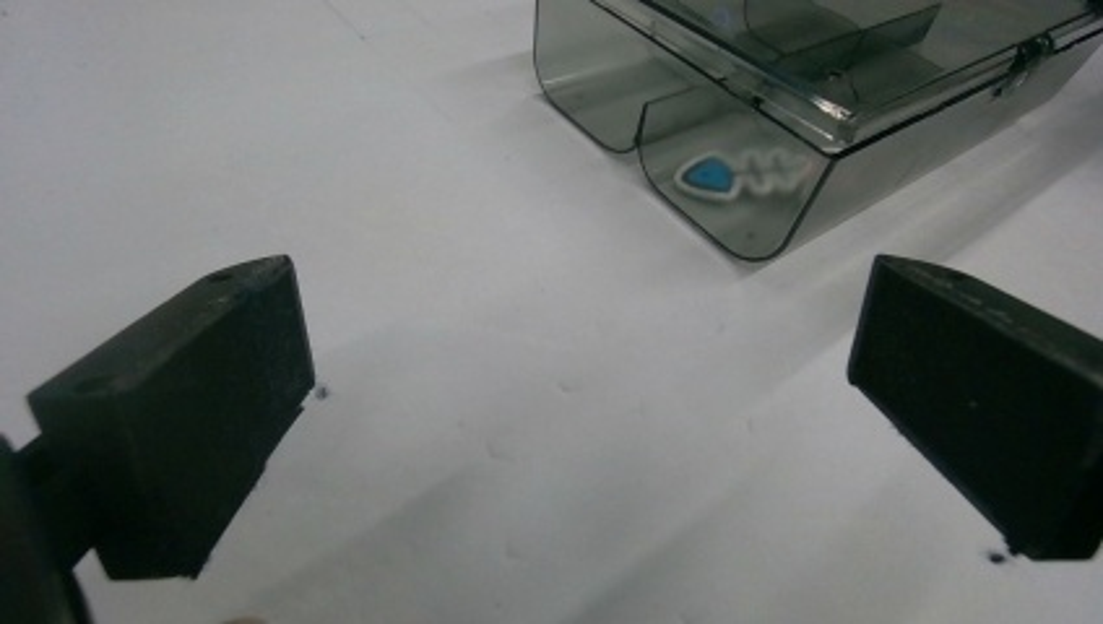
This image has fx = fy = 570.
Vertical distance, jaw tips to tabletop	3.9 cm
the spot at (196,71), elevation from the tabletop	0.0 cm
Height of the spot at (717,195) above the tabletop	1.5 cm
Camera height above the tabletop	11.9 cm
